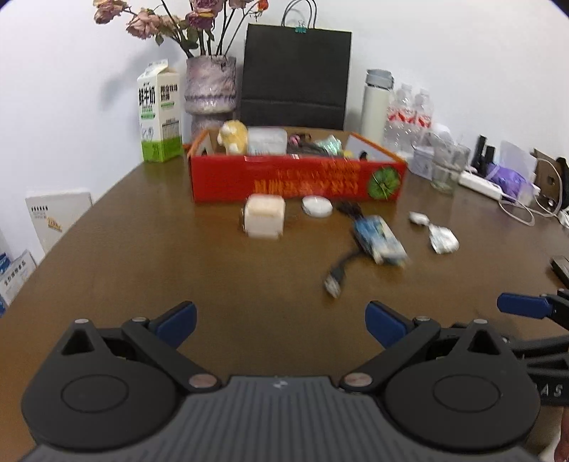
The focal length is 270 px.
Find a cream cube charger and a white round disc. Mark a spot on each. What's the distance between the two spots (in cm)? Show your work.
Cream cube charger: pixel (265, 217), depth ≈ 28.7 cm
White round disc: pixel (317, 206), depth ≈ 35.3 cm
Difference in the image plane ≈ 6.9 cm
Depth difference = 35.3 - 28.7 = 6.6 cm
Distance = √(difference in the image plane² + depth difference²) = √(6.9² + 6.6²) = 9.5 cm
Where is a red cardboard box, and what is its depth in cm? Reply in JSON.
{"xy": [297, 178], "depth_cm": 35.8}
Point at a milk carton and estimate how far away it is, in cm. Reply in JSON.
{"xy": [160, 114], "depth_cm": 47.5}
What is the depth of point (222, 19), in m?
0.458
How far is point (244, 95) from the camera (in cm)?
55.4
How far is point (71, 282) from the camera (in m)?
0.210
